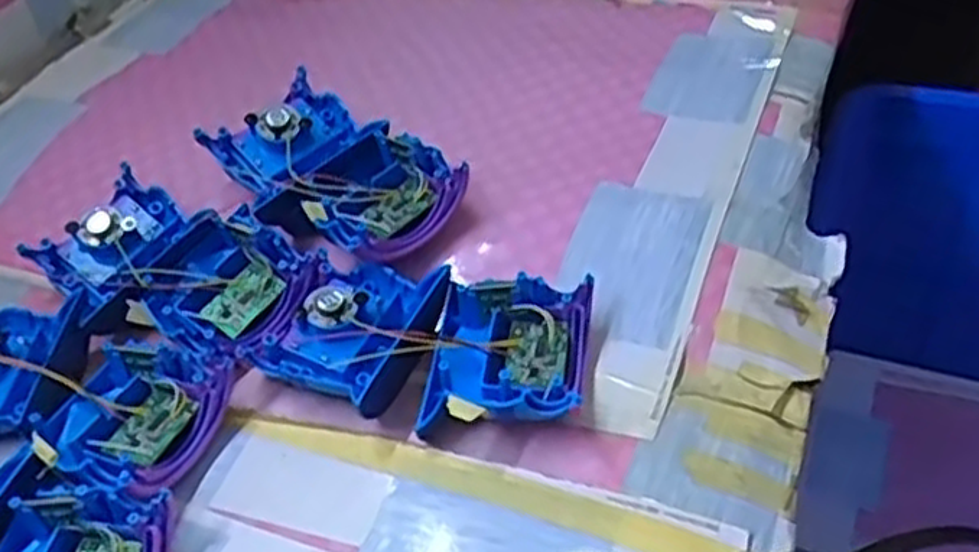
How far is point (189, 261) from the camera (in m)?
0.523
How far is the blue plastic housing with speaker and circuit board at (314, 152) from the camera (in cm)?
56.3
